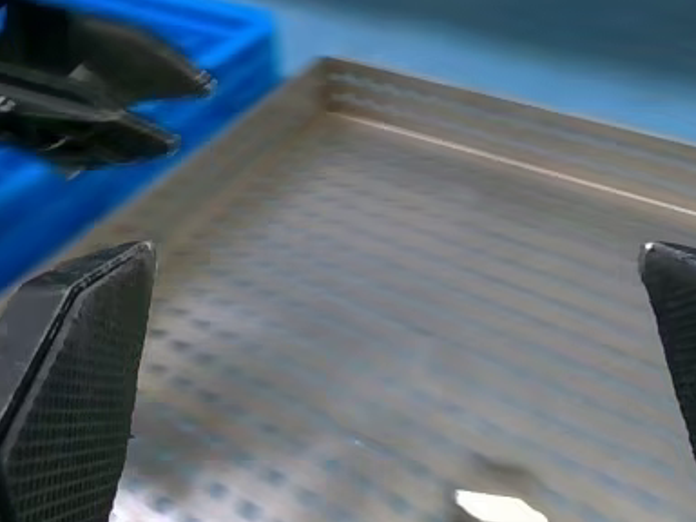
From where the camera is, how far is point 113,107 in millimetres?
226

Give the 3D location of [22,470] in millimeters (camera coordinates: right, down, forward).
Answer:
(-28, 18, 62)

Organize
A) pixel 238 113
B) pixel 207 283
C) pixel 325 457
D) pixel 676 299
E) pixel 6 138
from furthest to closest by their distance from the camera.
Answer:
pixel 238 113 → pixel 207 283 → pixel 325 457 → pixel 6 138 → pixel 676 299

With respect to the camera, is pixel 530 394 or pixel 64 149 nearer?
pixel 64 149

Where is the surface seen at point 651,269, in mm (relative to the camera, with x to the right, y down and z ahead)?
(42, 1, 103)

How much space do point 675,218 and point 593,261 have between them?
54 mm

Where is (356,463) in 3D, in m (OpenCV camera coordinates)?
(0.002, 0.075, 0.274)

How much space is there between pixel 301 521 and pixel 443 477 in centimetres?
5.3

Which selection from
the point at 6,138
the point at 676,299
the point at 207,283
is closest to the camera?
the point at 676,299

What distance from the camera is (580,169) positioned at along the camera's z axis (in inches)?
15.13

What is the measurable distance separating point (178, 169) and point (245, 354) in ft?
0.352

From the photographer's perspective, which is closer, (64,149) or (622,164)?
(64,149)

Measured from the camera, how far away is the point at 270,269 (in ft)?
1.148

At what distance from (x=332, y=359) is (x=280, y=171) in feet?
0.453

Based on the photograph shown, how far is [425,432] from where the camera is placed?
0.282 metres

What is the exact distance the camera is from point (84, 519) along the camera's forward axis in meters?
0.075

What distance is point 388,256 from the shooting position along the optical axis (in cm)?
35.4

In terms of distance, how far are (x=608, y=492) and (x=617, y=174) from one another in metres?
0.177

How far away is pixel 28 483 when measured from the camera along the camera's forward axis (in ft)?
0.207

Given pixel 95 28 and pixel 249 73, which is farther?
pixel 249 73

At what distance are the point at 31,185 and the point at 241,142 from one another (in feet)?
0.406

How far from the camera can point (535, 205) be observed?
1.236 feet

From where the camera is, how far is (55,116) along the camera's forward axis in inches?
8.59
